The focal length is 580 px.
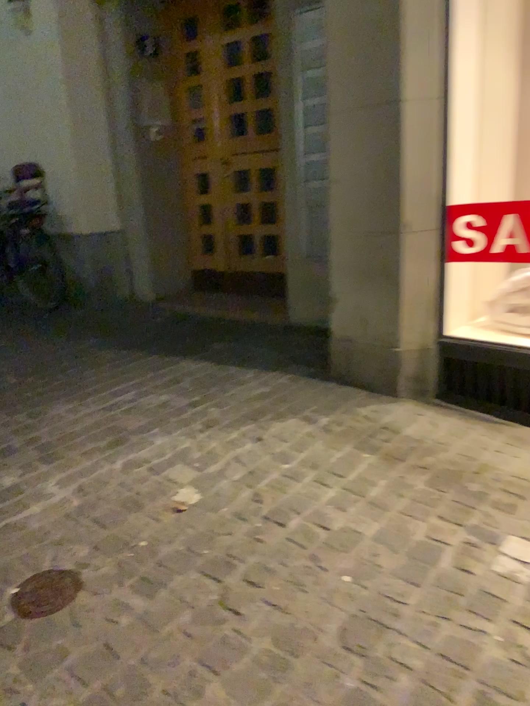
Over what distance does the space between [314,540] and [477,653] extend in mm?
552

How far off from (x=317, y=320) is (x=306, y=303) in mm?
124

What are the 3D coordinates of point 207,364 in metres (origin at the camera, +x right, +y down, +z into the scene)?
(-0.32, 0.11, 3.26)

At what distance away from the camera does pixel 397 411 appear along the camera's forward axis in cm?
260

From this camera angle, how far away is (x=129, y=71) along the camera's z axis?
422 cm

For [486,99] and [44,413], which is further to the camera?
[486,99]

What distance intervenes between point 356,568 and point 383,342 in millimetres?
1295

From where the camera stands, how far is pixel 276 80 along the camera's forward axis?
11.7 feet

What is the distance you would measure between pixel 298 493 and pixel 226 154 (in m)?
2.97

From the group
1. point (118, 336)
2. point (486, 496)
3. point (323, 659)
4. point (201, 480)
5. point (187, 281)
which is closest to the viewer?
point (323, 659)

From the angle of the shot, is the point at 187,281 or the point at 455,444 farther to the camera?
the point at 187,281

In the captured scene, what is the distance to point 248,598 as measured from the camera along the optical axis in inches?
61.0

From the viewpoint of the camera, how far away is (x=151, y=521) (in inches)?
74.5

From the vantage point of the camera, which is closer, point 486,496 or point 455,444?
point 486,496

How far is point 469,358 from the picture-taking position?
2.86 metres

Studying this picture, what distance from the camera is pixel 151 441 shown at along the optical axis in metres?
2.41

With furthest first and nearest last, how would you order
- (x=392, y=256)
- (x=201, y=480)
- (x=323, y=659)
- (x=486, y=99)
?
(x=486, y=99) → (x=392, y=256) → (x=201, y=480) → (x=323, y=659)

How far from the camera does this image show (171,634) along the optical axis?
4.75ft

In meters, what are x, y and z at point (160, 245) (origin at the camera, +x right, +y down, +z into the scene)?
(-0.83, -0.80, 4.66)

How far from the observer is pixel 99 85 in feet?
13.7

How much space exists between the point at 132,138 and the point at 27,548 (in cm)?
333

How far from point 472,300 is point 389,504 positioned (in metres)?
1.22

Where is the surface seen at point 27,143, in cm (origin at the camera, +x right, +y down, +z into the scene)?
(-180, -154, 443)
